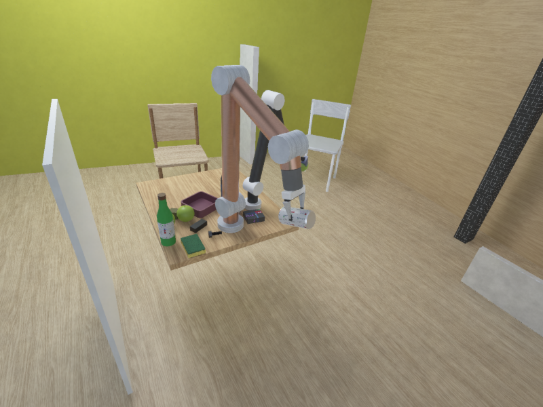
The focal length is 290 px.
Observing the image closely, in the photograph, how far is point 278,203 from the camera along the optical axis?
9.418 ft

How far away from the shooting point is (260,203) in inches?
58.51

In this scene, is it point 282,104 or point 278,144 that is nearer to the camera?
point 278,144

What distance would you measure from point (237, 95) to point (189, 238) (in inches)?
23.97

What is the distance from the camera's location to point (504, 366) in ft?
5.176

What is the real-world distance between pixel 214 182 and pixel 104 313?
0.889 meters

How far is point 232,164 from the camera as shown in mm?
1156

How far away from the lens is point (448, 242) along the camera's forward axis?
8.244 ft

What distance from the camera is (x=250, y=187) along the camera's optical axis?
1412 millimetres

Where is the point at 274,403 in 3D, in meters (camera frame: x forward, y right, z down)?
(1.345, 0.014, 0.931)

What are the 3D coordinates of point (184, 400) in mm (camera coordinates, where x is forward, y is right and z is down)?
(1332, -398, 906)

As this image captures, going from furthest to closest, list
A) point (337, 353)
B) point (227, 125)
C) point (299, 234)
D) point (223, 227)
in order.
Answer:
1. point (299, 234)
2. point (337, 353)
3. point (223, 227)
4. point (227, 125)

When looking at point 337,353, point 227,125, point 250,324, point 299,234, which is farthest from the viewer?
point 299,234

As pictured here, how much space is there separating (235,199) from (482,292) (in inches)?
74.33

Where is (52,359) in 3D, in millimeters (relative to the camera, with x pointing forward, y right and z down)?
(1446, -1093, 781)

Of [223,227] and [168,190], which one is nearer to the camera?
[223,227]

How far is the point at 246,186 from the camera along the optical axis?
56.46 inches

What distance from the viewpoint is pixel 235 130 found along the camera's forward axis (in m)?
1.089

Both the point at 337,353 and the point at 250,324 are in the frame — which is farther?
the point at 250,324

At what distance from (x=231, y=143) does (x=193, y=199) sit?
51.3 cm

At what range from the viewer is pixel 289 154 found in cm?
89.6

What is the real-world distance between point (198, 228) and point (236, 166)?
0.346 m

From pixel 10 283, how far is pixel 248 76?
78.88 inches
